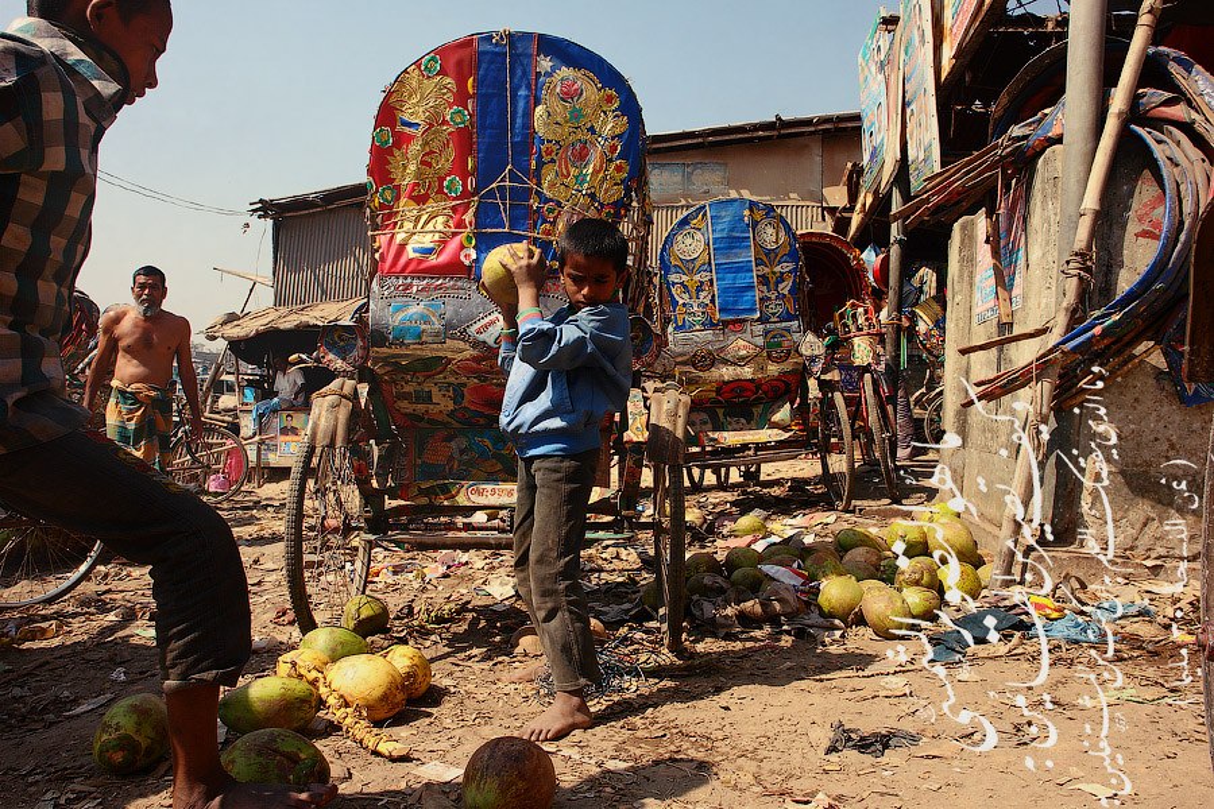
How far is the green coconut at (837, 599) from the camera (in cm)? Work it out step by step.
Edge pixels: (846, 574), (846, 623)
Real span: about 27.3 cm
Span in pixels = 623 - 574 = 49 px
Focal length: about 790 px
Depth = focal length * real span / span in pixels = 790 * 27.3 / 49 = 440.1 cm
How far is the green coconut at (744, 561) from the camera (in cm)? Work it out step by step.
Edge pixels: (723, 564), (760, 554)
Real span: about 25.0 cm
Span in pixels = sqrt((760 - 723)^2 + (564 - 554)^2) = 38 px
Depth = focal length * real span / span in pixels = 790 * 25.0 / 38 = 519.7 cm
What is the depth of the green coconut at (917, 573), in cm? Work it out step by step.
Edge pixels: (894, 579), (939, 579)
Real span: about 26.3 cm
Span in pixels = 939 - 894 = 45 px
Depth = focal length * real span / span in pixels = 790 * 26.3 / 45 = 461.7 cm
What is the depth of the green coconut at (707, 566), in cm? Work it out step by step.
Edge pixels: (685, 566), (721, 563)
Real span: about 23.3 cm
Span in pixels = sqrt((721 - 685)^2 + (566 - 563)^2) = 36 px
Depth = focal length * real span / span in pixels = 790 * 23.3 / 36 = 511.3 cm
